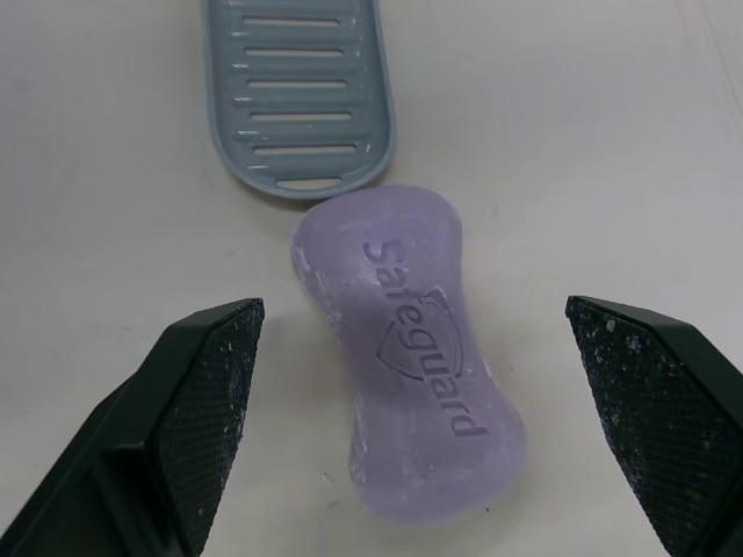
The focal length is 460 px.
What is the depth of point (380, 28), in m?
0.150
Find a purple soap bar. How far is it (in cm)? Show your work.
Position in the image: (437, 443)
Endpoints: (356, 191), (456, 513)
Span in pixels = √((456 − 356)² + (513 − 191)²) = 337 px
Physical span ≈ 8.0 cm
Depth = focal length × physical span ÷ span in pixels = 460 × 8.0 ÷ 337 = 10.9 cm
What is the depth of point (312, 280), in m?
0.112
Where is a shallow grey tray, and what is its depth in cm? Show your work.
Position in the image: (300, 105)
Endpoints: (209, 102), (389, 92)
Span in pixels = √((389 − 209)² + (102 − 92)²) = 180 px
Physical span ≈ 5.5 cm
Depth = focal length × physical span ÷ span in pixels = 460 × 5.5 ÷ 180 = 14.1 cm
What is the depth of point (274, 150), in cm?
13.4
